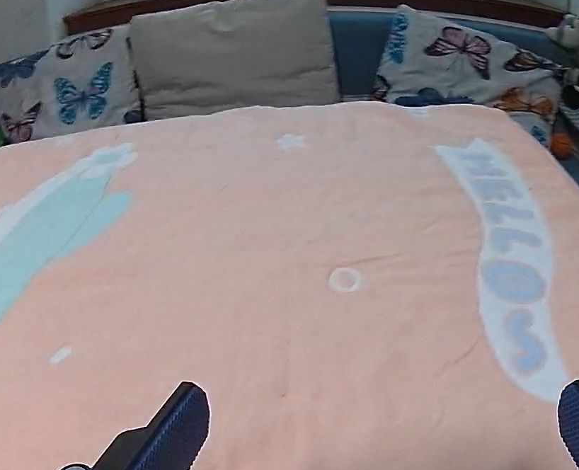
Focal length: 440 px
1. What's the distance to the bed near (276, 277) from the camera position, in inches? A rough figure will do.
14 in
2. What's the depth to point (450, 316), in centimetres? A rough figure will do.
31 cm
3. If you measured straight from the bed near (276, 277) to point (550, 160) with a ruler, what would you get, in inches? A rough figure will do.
16 in
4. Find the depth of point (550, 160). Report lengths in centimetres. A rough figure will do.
50 cm
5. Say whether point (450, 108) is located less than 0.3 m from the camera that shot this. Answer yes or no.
no
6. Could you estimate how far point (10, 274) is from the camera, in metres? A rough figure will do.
0.38 m
